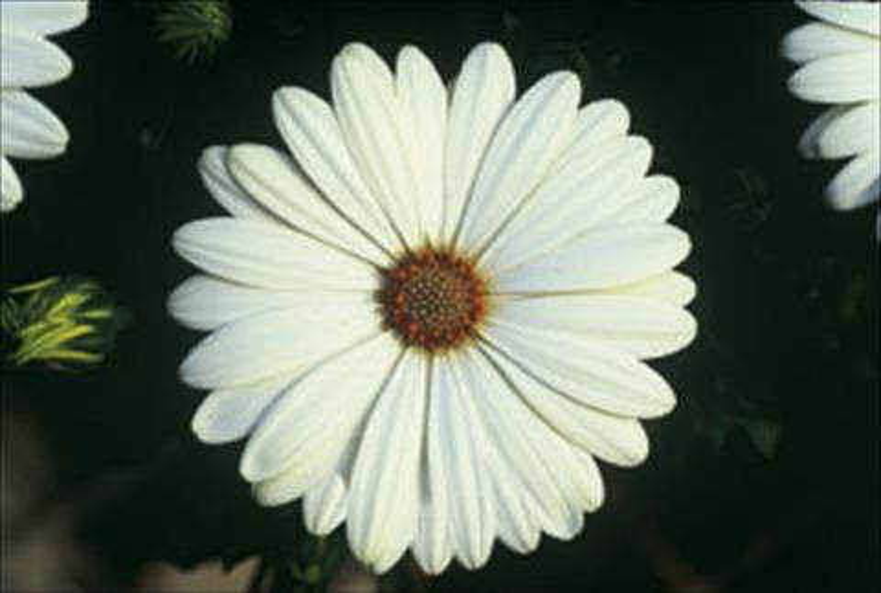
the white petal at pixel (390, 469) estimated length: 2.7 centimeters
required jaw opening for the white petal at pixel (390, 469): 0.8 centimeters
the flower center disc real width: 1.3 centimeters
